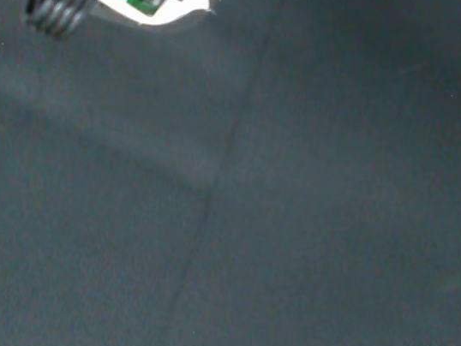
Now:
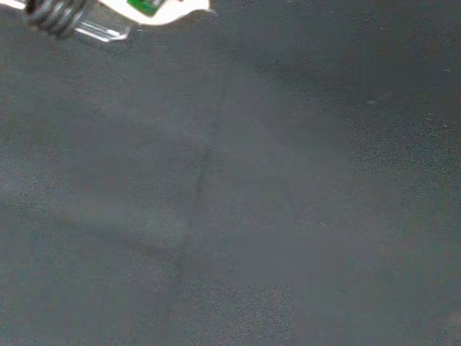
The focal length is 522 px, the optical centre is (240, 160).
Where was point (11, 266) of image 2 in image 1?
[56, 185]
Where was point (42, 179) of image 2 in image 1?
[89, 105]
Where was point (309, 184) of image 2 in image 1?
[329, 146]
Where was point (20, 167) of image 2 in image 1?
[69, 90]
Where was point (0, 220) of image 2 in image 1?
[48, 139]
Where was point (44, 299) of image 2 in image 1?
[84, 219]
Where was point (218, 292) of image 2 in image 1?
[239, 234]
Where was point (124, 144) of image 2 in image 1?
[167, 82]
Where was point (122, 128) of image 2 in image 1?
[166, 67]
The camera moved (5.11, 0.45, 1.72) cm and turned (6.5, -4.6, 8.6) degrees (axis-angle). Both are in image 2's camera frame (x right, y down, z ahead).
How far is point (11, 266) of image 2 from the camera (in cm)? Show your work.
Same point in image 1: (56, 185)
Lens distortion: small
With the camera's turn undone = (56, 185) rotated by (-6.5, 4.6, -8.6) degrees = (110, 267)
Disparity in x = 110 - 11 = 99 px
Pixels from centre = 110 - 240 = -130 px
Depth = (focal length × move right - pixels from centre × move ahead) / disparity = (522 × 5.11 - (-130) × 1.72) / 99 = (2667.42 - (-223.6)) / 99 = 2891.02 / 99 = 29.2 cm
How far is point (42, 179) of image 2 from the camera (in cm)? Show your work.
Same point in image 1: (89, 105)
Lens distortion: small
With the camera's turn undone = (89, 105) rotated by (-6.5, 4.6, -8.6) degrees = (132, 184)
Disparity in x = 132 - 42 = 90 px
Pixels from centre = 132 - 240 = -108 px
Depth = (focal length × move right - pixels from centre × move ahead) / disparity = (522 × 5.11 - (-108) × 1.72) / 90 = (2667.42 - (-185.76)) / 90 = 2853.18 / 90 = 31.7 cm
